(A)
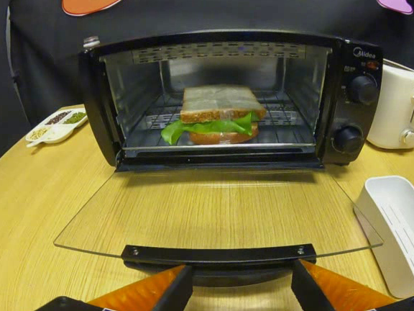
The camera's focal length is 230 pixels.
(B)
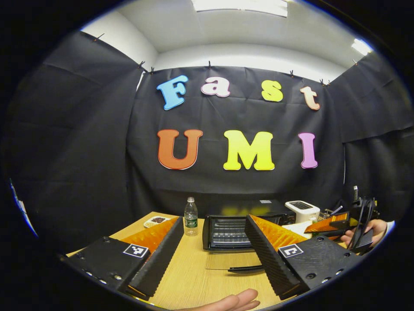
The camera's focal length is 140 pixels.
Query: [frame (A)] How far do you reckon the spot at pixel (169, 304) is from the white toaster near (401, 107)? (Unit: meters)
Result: approx. 0.382 metres
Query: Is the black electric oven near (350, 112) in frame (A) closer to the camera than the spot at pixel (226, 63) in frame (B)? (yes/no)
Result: yes
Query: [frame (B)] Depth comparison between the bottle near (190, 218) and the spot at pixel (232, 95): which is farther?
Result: the spot at pixel (232, 95)
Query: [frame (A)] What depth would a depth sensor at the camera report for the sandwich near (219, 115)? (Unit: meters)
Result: approx. 0.272 metres
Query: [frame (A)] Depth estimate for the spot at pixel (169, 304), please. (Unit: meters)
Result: approx. 0.095 metres
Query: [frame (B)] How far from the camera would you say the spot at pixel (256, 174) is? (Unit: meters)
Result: approx. 0.799 metres
